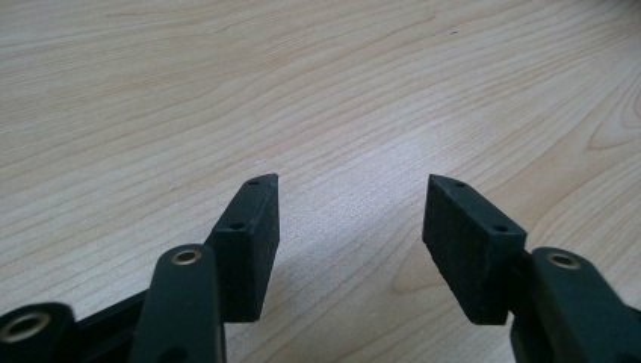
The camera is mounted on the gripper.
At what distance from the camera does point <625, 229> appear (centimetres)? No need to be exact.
It's about 14 cm away.
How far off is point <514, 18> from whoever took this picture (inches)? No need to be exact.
9 in, roughly.
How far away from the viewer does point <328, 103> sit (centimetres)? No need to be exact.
It's roughly 17 cm from the lens.
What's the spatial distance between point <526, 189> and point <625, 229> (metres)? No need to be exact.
Estimated: 0.04 m.
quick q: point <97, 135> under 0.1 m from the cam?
No.
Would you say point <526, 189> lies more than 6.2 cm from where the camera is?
Yes.
